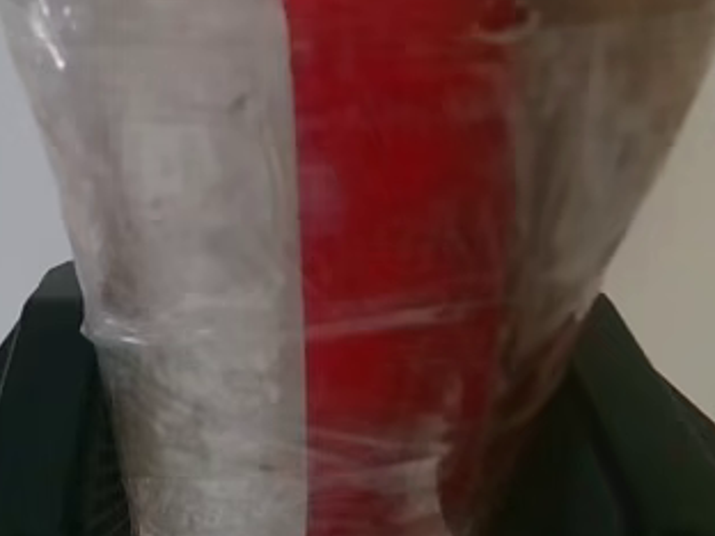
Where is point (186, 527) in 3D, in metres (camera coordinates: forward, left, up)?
(0.076, 0.014, -0.021)

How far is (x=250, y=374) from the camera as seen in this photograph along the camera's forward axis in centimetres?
6.7

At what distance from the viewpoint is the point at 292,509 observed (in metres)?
0.073

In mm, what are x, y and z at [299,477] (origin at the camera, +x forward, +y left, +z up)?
(71, 5, -16)

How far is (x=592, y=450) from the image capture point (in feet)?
0.224

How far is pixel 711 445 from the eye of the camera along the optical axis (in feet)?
0.238

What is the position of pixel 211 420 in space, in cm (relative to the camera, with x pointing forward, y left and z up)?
(6.9, 1.1, -1.1)

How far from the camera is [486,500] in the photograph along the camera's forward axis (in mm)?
78

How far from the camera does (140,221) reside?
62mm

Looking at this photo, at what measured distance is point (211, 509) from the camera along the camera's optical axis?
0.243 ft

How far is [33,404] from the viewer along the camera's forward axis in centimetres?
6.5

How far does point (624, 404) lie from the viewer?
7.0 cm
